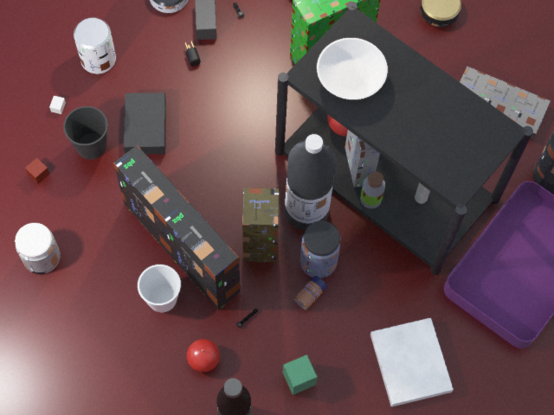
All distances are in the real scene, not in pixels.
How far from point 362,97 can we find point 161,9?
24.98 inches

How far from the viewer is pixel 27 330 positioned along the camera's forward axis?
7.283 feet

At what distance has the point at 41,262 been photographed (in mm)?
2205

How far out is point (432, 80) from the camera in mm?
2095

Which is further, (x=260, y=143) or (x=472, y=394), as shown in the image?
(x=260, y=143)

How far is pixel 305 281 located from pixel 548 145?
53.7 cm

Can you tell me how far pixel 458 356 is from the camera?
87.24 inches

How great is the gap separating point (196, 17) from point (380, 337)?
78.2 cm

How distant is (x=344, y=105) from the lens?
6.799 ft

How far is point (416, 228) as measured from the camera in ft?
7.545

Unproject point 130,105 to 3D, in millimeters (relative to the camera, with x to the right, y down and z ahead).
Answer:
(-299, -207, 2371)

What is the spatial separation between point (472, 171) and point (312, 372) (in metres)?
0.471

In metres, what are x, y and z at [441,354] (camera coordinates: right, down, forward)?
(0.309, 0.278, 2.195)

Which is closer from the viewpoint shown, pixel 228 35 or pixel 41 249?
pixel 41 249

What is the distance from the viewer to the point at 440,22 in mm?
2477

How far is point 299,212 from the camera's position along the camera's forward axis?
2230mm
